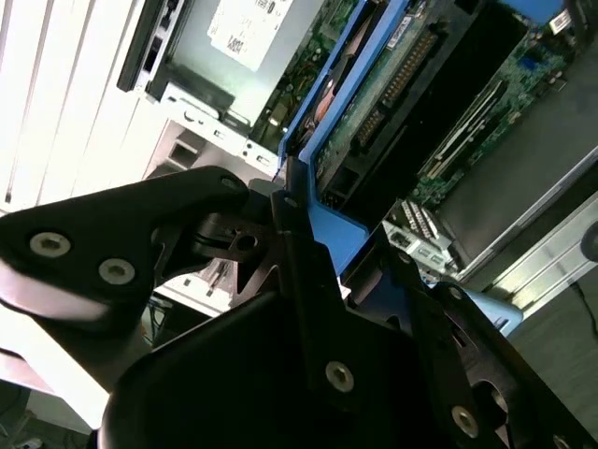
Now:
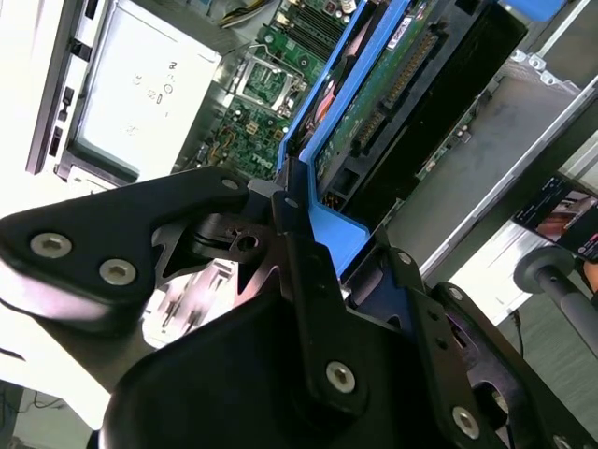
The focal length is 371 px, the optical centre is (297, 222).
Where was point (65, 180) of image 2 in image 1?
[159, 99]
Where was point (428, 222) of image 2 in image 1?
[518, 171]
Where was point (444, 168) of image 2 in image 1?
[530, 119]
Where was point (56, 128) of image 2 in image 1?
[155, 39]
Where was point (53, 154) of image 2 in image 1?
[148, 69]
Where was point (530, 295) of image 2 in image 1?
[595, 264]
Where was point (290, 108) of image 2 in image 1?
hidden
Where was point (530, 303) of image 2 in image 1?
hidden
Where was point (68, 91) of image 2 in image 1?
out of view
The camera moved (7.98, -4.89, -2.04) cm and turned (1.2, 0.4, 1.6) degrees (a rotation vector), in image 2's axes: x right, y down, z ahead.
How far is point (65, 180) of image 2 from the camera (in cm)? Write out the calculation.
Same point in image 1: (159, 99)
Lens distortion: small
Without the rotation = (159, 99) rotated by (-1.2, -0.4, -1.6) degrees = (154, 111)
Parallax in x = 154 - 65 = 89 px
Pixels from centre = 154 - 297 = -143 px
Depth = (focal length * move right - pixels from centre * move ahead) / parallax = (371 * 7.98 - (-143) * (-2.04)) / 89 = (2960.58 - 291.72) / 89 = 2668.86 / 89 = 30.0 cm
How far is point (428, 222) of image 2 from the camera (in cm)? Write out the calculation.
Same point in image 1: (518, 171)
Lens distortion: small
Without the rotation = (518, 171) rotated by (-1.2, -0.4, -1.6) degrees = (513, 173)
Parallax in x = 513 - 428 = 85 px
Pixels from centre = 513 - 297 = 216 px
Depth = (focal length * move right - pixels from centre * move ahead) / parallax = (371 * 7.98 - 216 * (-2.04)) / 85 = (2960.58 - (-440.64)) / 85 = 3401.22 / 85 = 40.0 cm
